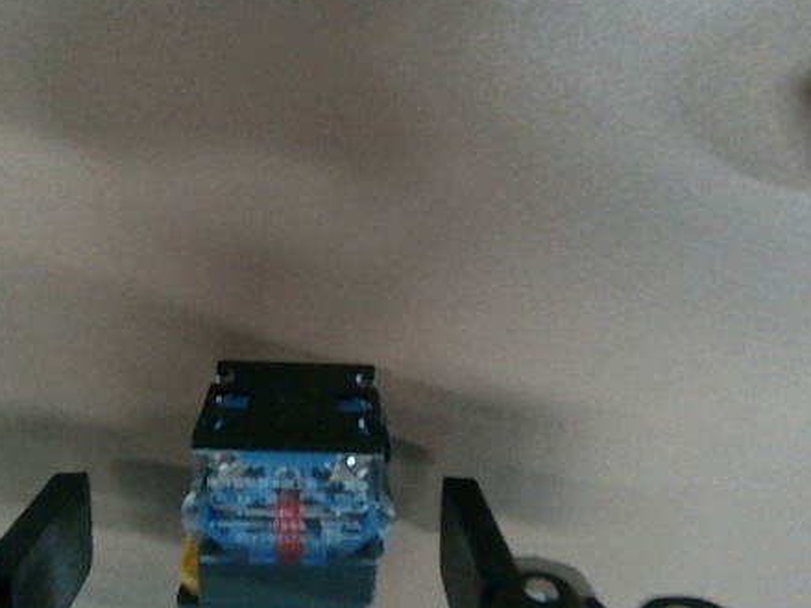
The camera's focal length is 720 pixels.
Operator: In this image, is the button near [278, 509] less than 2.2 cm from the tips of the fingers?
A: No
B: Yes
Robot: A
